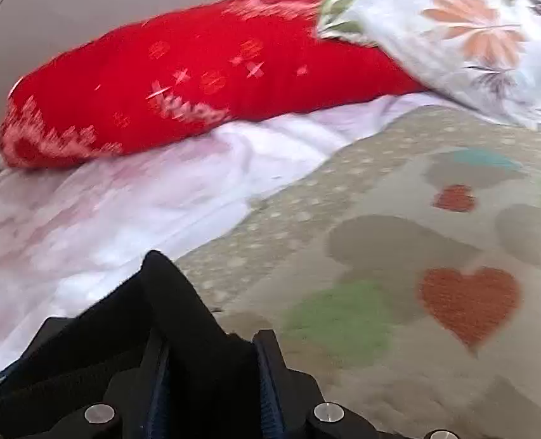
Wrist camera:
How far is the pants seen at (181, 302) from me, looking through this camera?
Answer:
0.109 m
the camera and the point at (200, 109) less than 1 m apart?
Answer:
Yes
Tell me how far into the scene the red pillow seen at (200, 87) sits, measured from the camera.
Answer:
0.646 m
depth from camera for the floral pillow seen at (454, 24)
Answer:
0.506 m
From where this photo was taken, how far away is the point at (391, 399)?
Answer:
0.241 m
